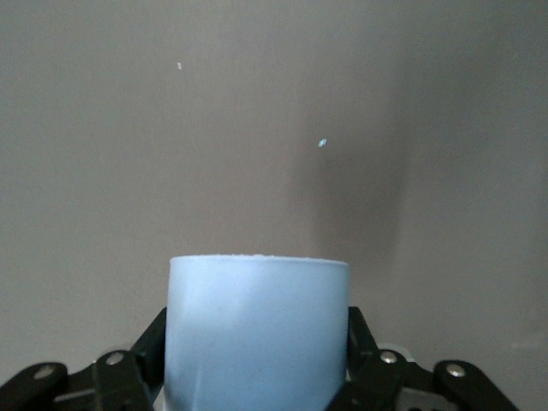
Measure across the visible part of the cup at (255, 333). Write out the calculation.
Actual size ≈ 6.4 cm
Edges: (166, 333), (346, 333)
Size in pixels = 346 - 166 = 180 px
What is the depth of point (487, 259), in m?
0.305
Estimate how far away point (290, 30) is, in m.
0.301
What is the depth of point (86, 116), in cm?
30.9
